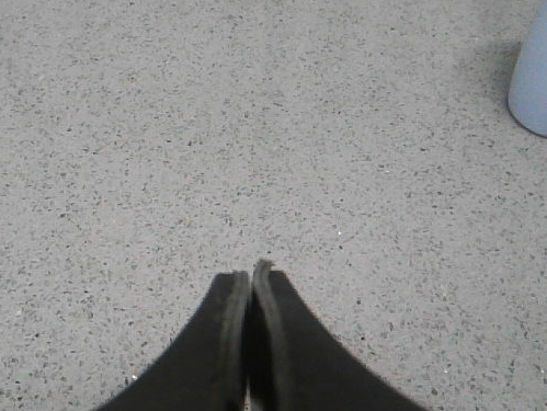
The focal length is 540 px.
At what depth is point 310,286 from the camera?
0.295 metres

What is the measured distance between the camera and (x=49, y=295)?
282 mm

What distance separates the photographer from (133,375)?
26.3cm

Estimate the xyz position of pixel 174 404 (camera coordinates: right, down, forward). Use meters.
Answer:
(-0.013, 0.025, 0.069)

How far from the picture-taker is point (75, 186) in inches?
12.54

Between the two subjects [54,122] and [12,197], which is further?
[54,122]

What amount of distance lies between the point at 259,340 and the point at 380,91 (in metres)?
0.304

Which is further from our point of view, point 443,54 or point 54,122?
point 443,54

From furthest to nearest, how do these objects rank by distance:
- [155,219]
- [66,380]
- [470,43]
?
[470,43] > [155,219] > [66,380]

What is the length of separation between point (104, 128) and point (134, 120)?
2.0 cm

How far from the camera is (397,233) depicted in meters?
0.316

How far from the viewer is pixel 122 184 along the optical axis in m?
0.322

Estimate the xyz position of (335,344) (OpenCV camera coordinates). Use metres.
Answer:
(0.010, 0.022, 0.089)

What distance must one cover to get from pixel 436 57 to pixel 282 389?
0.371m

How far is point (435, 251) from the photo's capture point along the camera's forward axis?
0.312 metres

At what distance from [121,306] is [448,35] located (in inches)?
12.25

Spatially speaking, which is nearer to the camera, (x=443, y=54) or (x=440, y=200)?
(x=440, y=200)

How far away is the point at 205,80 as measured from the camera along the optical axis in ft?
1.225

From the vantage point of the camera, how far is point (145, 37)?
393mm

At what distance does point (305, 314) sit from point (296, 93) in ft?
0.947

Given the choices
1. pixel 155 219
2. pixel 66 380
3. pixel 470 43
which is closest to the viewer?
pixel 66 380

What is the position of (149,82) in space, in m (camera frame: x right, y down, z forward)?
(-0.086, -0.086, 0.369)

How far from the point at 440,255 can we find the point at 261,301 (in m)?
0.226
